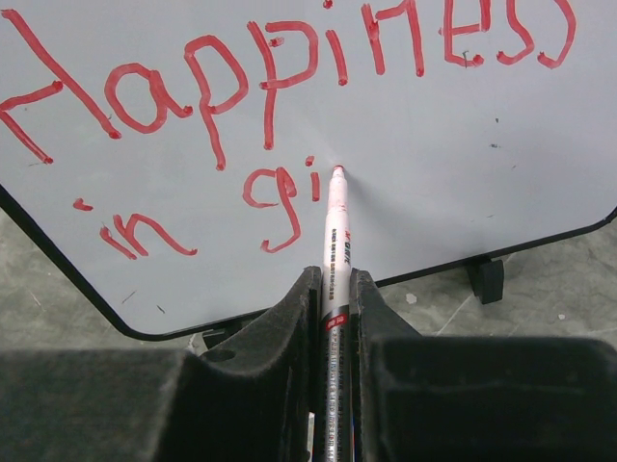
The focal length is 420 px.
Question: Next: the spot at pixel (552,294) or the white red-tipped marker located at (334,232), which is closer to the camera? Use a full sentence.
Answer: In the depth comparison of the spot at pixel (552,294) and the white red-tipped marker located at (334,232), the closer one is the white red-tipped marker located at (334,232).

Question: Tell me how far into the scene the spot at pixel (254,86) sits, measured from the camera. Use a full sentence.
Answer: Measured from the camera, the spot at pixel (254,86) is 15.9 centimetres away.

Question: From the camera's point of view, is the spot at pixel (492,177) more than 10 centimetres away? (Y/N)
Answer: Y.

Question: I need to know which of the spot at pixel (290,77) and the spot at pixel (167,281) is farther from the camera. Use a full sentence.
Answer: As for the spot at pixel (290,77) and the spot at pixel (167,281), the farther away is the spot at pixel (167,281).

Question: what is distance of the spot at pixel (412,124) to the camera
Use a full sentence.
Answer: The spot at pixel (412,124) lies at roughly 17.6 centimetres from the camera.

Question: How far does the camera sit from the spot at pixel (519,294)? Use a full sentence.
Answer: From the look of it, the spot at pixel (519,294) is 25.5 centimetres from the camera.

